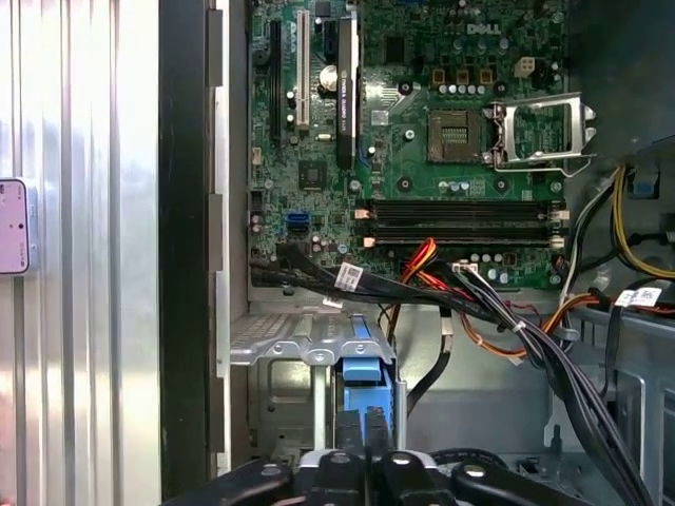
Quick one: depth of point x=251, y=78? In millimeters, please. 322 millimeters.
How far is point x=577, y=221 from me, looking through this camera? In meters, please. Looks like 0.324 meters.
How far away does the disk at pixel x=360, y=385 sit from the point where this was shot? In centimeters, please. It's 18.7 centimeters away.
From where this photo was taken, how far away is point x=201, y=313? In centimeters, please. Estimated at 16.7 centimeters.
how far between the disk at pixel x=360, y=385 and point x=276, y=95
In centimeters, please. Straight line: 22.8 centimeters.
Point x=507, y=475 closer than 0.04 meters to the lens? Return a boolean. false
